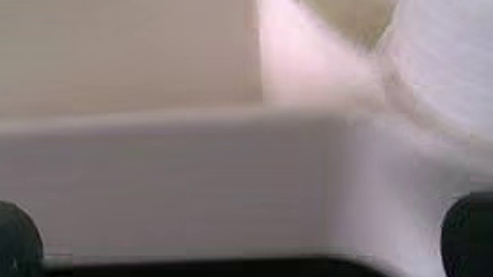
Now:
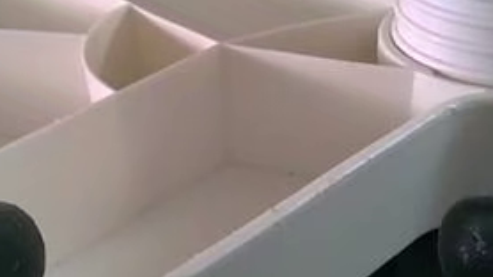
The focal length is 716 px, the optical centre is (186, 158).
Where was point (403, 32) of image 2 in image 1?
moved
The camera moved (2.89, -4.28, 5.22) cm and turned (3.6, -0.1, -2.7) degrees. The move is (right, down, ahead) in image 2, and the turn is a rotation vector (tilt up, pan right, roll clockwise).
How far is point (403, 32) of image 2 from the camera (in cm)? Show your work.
In image 1: it moved, so can't triangulate
Depth by eye ≈ 15.0 cm
